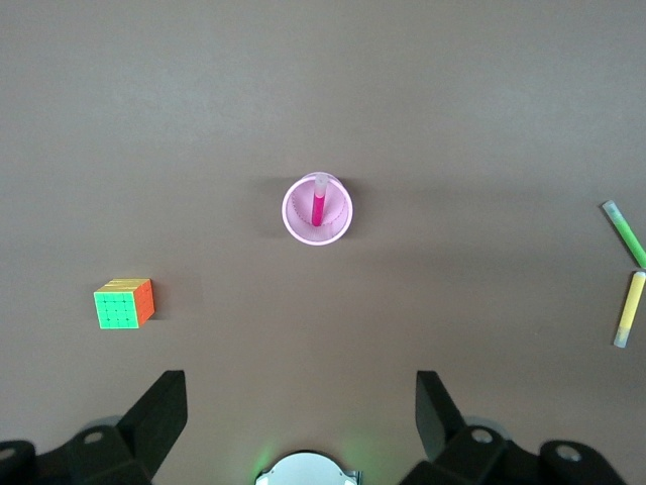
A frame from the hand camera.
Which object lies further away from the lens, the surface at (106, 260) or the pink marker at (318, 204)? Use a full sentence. Given the surface at (106, 260) and the pink marker at (318, 204), the farther one from the lens is the surface at (106, 260).
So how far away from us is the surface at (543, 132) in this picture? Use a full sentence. The camera is separated from the surface at (543, 132) by 0.567 m.
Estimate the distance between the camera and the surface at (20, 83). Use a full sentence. The camera is separated from the surface at (20, 83) by 0.553 m.
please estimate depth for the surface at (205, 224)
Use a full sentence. The depth at the surface at (205, 224) is 0.605 m.
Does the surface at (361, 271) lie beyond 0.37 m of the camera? Yes.
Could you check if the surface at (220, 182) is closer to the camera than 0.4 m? No.
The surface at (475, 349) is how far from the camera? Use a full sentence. The distance between the camera and the surface at (475, 349) comes out to 0.655 m.
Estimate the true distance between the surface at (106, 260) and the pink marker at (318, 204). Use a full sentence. As the crow flies, the surface at (106, 260) to the pink marker at (318, 204) is 0.358 m.
